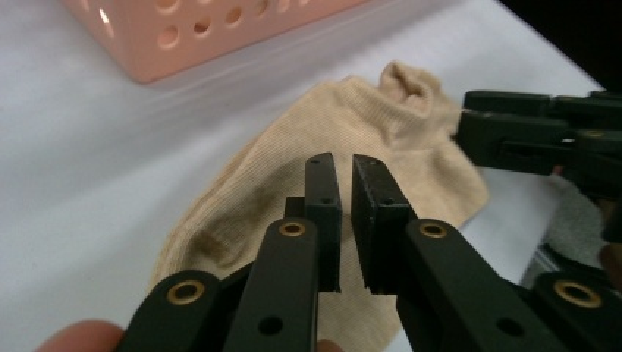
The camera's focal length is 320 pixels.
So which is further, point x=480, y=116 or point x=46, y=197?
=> point x=480, y=116
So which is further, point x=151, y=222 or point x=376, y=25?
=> point x=376, y=25
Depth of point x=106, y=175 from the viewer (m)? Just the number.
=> 0.108
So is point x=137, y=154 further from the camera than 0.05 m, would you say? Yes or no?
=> Yes
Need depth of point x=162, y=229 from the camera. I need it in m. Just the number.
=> 0.105
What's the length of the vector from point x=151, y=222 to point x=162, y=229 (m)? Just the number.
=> 0.004
